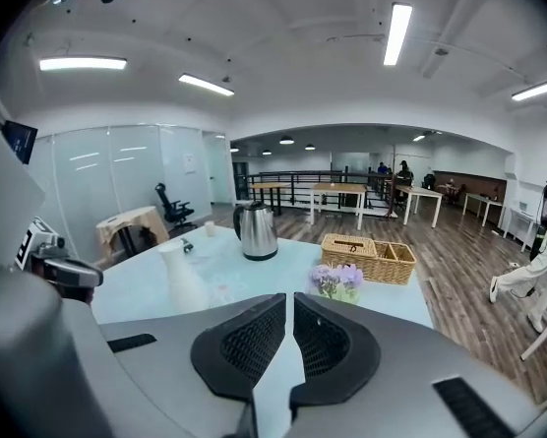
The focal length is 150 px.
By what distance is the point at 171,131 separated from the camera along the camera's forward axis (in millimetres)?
2873

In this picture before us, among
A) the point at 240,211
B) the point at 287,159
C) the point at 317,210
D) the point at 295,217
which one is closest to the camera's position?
the point at 240,211

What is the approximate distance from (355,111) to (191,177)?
4171 millimetres

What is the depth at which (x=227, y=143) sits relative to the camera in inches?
169.51

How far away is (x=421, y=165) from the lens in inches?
121.45

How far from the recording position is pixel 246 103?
11.838 ft

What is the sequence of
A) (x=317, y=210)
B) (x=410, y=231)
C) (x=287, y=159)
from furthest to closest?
(x=287, y=159)
(x=317, y=210)
(x=410, y=231)

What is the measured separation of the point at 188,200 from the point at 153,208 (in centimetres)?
143.0

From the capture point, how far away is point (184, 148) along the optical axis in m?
3.218

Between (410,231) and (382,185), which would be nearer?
(410,231)

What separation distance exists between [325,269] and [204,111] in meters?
4.764

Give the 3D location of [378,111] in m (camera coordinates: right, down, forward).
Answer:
(2.224, -2.392, 2.388)

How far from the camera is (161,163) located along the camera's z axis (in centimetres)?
282.9

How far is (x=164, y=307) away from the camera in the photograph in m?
0.347

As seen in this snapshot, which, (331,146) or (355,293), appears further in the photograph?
(331,146)

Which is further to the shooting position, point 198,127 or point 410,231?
point 198,127

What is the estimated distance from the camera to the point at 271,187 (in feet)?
10.491

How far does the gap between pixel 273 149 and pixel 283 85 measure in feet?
7.251

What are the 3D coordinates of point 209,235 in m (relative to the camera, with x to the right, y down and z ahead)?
(-0.373, 0.095, 0.830)

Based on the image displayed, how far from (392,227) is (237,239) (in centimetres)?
290.1

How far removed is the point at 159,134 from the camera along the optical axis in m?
2.671

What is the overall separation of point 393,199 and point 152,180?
5153 mm

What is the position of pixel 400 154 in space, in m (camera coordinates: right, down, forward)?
(3.698, -1.972, 3.291)
